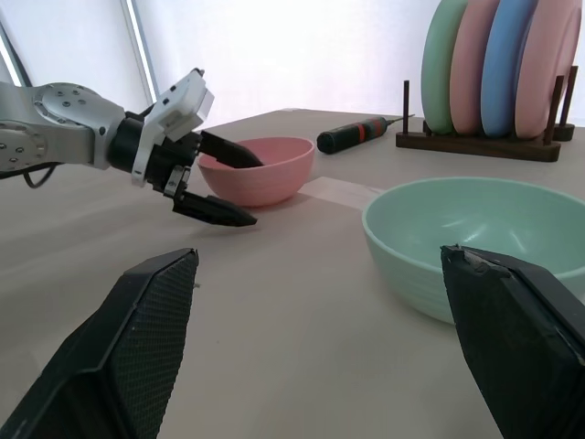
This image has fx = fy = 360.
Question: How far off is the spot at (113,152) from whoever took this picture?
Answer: About 0.305 m

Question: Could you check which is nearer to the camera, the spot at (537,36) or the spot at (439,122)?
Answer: The spot at (537,36)

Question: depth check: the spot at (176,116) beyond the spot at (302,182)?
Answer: No

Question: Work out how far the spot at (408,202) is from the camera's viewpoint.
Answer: About 0.264 m

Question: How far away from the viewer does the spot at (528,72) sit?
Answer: About 0.390 m

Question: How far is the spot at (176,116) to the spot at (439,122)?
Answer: About 0.372 m

